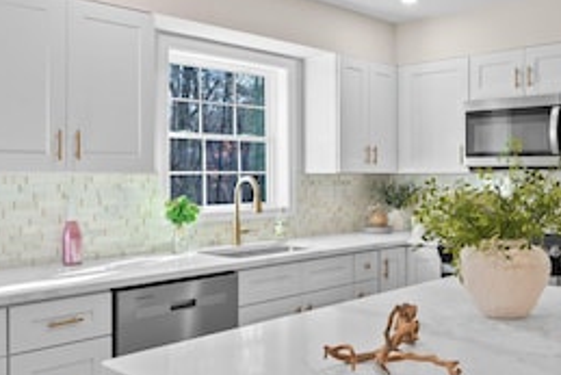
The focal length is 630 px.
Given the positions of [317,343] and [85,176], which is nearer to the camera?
[317,343]

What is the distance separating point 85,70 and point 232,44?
1.21 m

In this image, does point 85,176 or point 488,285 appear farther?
point 85,176

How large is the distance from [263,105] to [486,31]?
1.63 m

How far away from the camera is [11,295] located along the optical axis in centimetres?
249

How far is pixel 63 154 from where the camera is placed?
2.97 meters

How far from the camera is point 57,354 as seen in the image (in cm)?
262

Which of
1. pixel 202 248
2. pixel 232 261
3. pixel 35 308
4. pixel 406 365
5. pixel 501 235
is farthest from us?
pixel 202 248

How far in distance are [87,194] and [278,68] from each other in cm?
166

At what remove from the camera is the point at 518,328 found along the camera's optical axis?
1663 millimetres

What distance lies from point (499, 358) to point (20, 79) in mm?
2318

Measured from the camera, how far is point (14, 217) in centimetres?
311

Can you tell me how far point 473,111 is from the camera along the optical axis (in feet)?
13.7

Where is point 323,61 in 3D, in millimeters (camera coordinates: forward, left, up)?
(4356, -320, 878)

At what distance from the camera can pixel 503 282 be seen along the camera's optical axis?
1.71 m

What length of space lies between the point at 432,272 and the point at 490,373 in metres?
2.87

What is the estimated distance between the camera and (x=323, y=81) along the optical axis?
438 centimetres

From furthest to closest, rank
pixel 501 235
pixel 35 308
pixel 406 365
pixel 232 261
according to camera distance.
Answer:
pixel 232 261, pixel 35 308, pixel 501 235, pixel 406 365

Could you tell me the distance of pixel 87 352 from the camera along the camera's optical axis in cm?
270

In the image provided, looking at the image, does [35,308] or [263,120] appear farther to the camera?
[263,120]

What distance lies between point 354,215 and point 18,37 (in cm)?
277

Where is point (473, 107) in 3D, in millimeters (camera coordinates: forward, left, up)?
(4171, -1335, 551)

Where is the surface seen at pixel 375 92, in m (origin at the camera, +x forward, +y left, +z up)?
(4.59, -0.72, 0.71)
